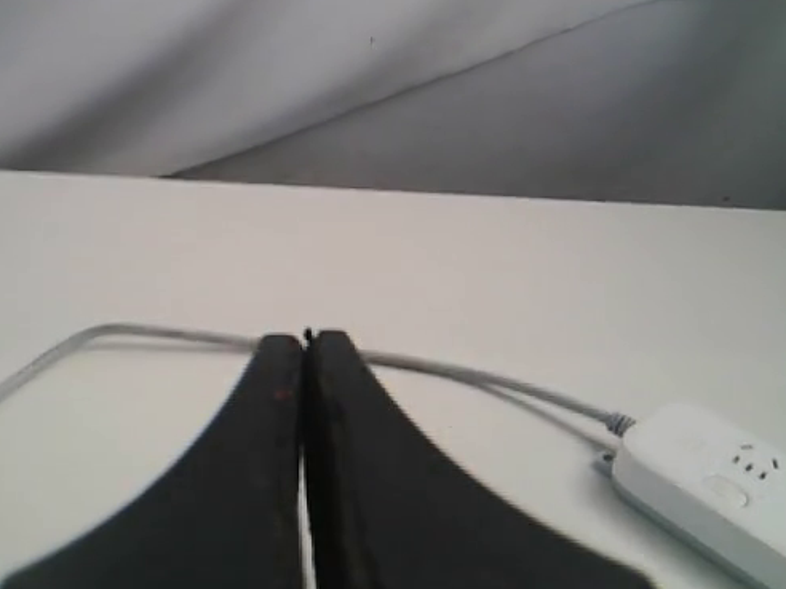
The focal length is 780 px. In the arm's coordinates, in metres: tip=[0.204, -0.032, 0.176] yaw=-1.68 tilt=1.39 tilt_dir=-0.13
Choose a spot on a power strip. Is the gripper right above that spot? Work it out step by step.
Power strip: pixel (730, 494)
Going straight down, the gripper lands: below the image
Error right in the image ≈ 0.219 m
Error up in the image ≈ 0.160 m
Image right, in the arm's axes = (cos(yaw), sin(yaw)) = (cos(-1.68), sin(-1.68)) = (-0.109, -0.994)
Image up, in the arm's axes = (-sin(yaw), cos(yaw)) = (0.994, -0.109)
Move = error right × image right + error up × image up = 0.219 × (-0.109, -0.994) + 0.160 × (0.994, -0.109) = (0.135, -0.235) m
New position = tip + move = (0.204, -0.032) + (0.135, -0.235) = (0.339, -0.267) m
Distance to move = √(0.135² + (-0.235)²) = 0.271 m
Lined up (within 0.02 m)? 0.271 ≥ 0.02, so no
